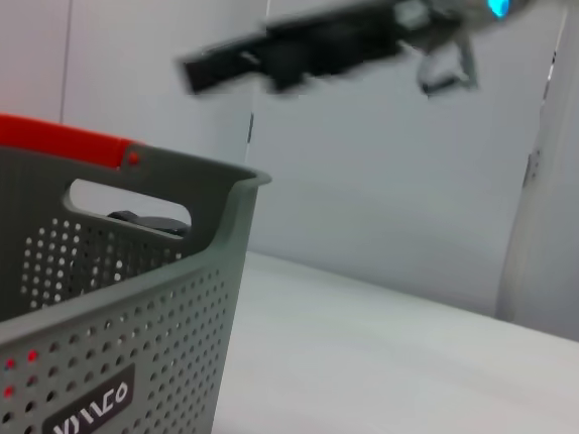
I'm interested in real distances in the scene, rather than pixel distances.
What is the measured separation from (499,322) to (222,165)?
1.728 feet

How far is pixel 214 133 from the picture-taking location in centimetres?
83.3

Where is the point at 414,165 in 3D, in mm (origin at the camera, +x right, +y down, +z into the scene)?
(178, -74, 877)

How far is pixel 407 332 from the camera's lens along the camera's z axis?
72.0cm

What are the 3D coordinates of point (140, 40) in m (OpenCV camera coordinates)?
(-0.156, -0.185, 0.647)

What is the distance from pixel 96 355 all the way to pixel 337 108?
68.7 centimetres

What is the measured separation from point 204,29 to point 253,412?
47.3 cm

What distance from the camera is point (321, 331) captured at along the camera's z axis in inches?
26.81

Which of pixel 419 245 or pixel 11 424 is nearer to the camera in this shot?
pixel 11 424

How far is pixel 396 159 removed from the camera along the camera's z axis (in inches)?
34.74

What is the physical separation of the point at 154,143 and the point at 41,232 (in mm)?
239

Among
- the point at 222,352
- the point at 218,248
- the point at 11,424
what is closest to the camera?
the point at 11,424

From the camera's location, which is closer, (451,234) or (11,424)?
(11,424)

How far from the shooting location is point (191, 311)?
13.22 inches

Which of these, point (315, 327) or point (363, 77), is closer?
point (315, 327)

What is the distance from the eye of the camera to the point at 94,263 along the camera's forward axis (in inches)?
19.09

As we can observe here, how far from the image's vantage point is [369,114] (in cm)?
88.3

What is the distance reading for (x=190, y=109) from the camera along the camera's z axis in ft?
2.505

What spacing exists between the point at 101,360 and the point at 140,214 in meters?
0.466

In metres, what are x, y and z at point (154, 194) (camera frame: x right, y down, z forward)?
(-0.101, -0.017, 0.461)

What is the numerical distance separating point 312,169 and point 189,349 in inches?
23.55

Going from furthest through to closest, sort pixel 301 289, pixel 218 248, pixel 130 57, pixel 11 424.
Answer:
pixel 301 289, pixel 130 57, pixel 218 248, pixel 11 424

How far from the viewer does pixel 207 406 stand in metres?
0.394
